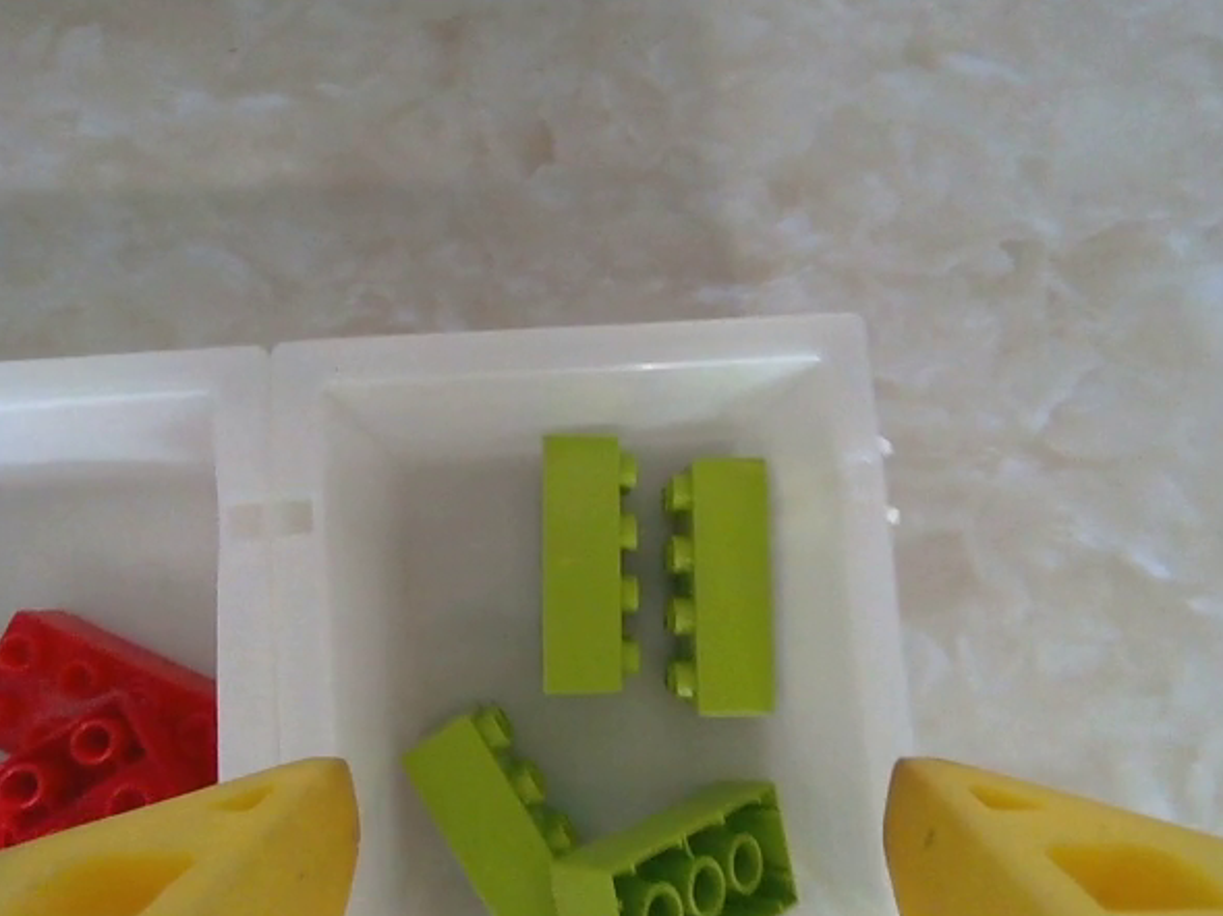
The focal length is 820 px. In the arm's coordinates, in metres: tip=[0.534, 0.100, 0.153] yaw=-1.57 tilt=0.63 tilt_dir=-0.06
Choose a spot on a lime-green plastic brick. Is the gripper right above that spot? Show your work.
Lime-green plastic brick: at (666, 896)
Going straight down, the gripper lands at: (598, 706)
Error right in the image ≈ 0.013 m
Error up in the image ≈ -0.038 m
Image right, in the arm's axes = (cos(yaw), sin(yaw)) = (cos(-1.57), sin(-1.57)) = (0.001, -1.000)
Image up, in the arm's axes = (-sin(yaw), cos(yaw)) = (1.000, 0.001)
Move = error right · image right + error up · image up = 0.013 · (0.001, -1.000) + (-0.038) · (1.000, 0.001) = (-0.038, -0.013) m
Goal = tip + move = (0.534, 0.100) + (-0.038, -0.013) = (0.496, 0.087) m
Distance to move = √((-0.038)² + (-0.013)²) = 0.040 m
Lined up (within 0.02 m)? 0.040 ≥ 0.02, so no
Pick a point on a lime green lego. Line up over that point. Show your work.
Lime green lego: at (481, 794)
Going straight down, the gripper lands at: (598, 706)
Error right in the image ≈ -0.029 m
Error up in the image ≈ -0.018 m
Image right, in the arm's axes = (cos(yaw), sin(yaw)) = (cos(-1.57), sin(-1.57)) = (0.001, -1.000)
Image up, in the arm's axes = (-sin(yaw), cos(yaw)) = (1.000, 0.001)
Move = error right · image right + error up · image up = -0.029 · (0.001, -1.000) + (-0.018) · (1.000, 0.001) = (-0.018, 0.029) m
Goal = tip + move = (0.534, 0.100) + (-0.018, 0.029) = (0.516, 0.129) m
Distance to move = √((-0.018)² + 0.029²) = 0.034 m
Lined up to begin with (within 0.02 m)? 0.034 ≥ 0.02, so no
